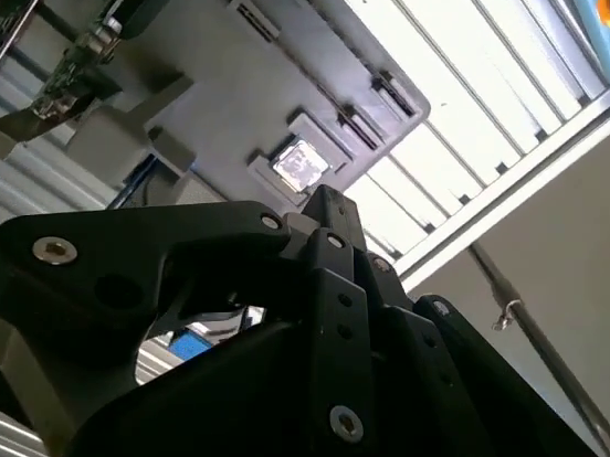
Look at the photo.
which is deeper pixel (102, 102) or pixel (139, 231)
Pixel (102, 102)
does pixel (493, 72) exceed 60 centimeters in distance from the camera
No
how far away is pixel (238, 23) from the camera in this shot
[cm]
Approx. 30.2 centimeters
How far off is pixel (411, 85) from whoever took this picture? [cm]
Approx. 32.2 centimeters
